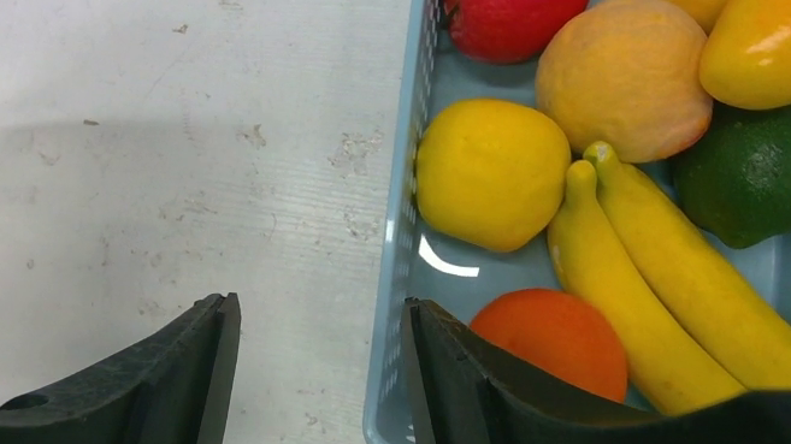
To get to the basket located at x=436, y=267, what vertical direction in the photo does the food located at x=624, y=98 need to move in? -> Down
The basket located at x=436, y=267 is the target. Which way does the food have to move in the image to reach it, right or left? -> Left
